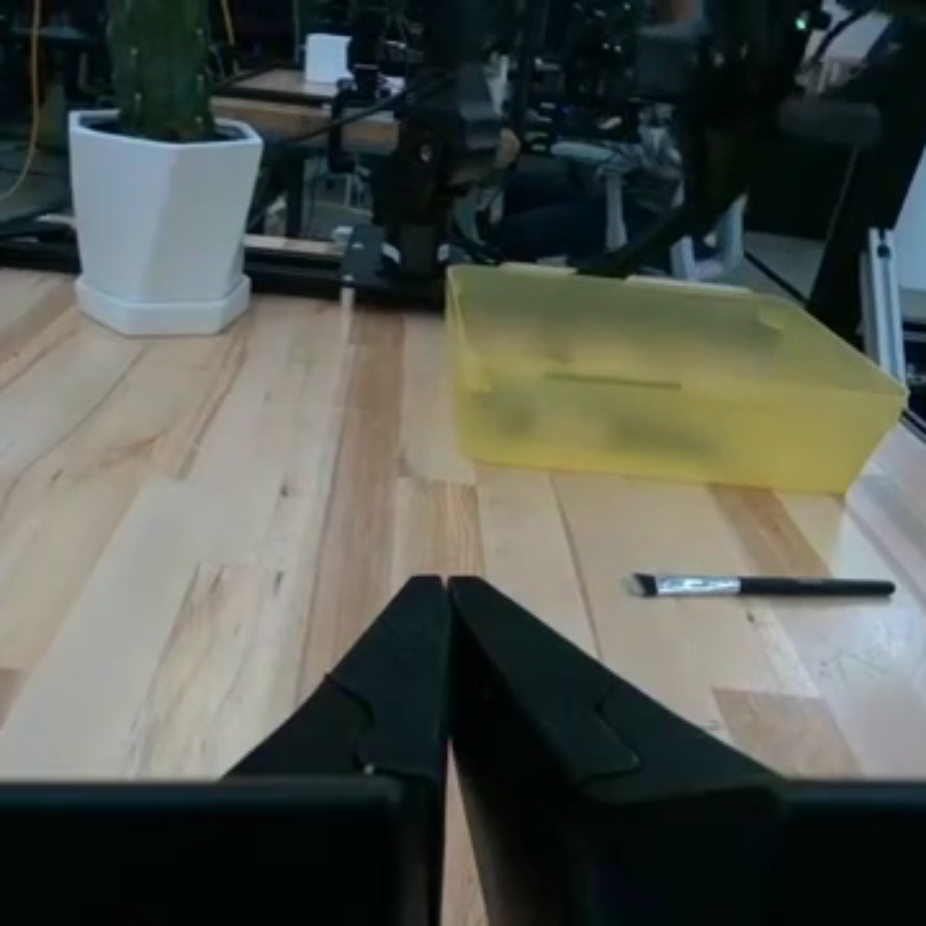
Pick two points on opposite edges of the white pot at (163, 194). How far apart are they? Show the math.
Real size ≈ 13.2 cm
Opposite edges: (165, 145), (165, 333)
Size in the image = 333 − 145 = 188 px
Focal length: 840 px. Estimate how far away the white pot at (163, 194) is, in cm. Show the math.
Distance = focal length × real size / size in the image = 840 × 13.2 / 188 = 59.0 cm
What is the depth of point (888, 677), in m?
0.353
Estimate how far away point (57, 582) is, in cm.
35.8
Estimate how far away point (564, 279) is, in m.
0.631
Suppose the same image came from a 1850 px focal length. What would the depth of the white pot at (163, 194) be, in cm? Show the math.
Distance = focal length × real size / size in the image = 1850 × 13.2 / 188 = 129.9 cm
